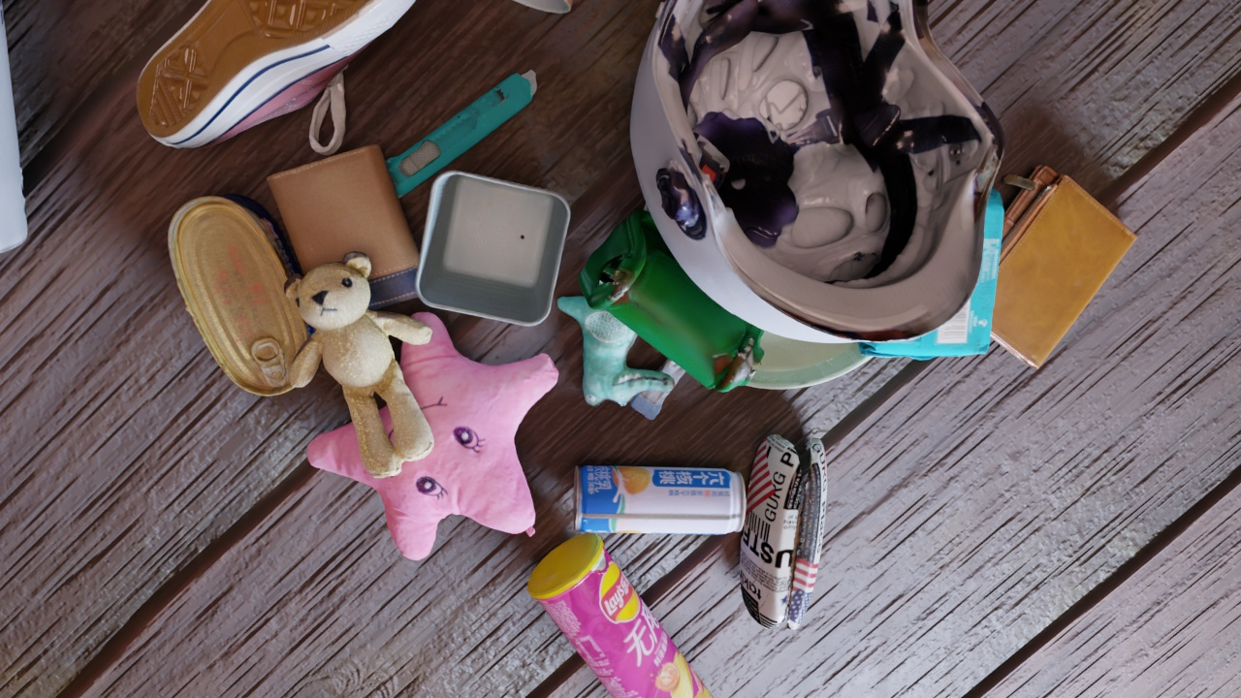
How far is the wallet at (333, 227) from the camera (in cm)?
65.1
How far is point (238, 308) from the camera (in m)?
0.627
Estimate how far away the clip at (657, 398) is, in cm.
71.1
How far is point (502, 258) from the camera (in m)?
0.582
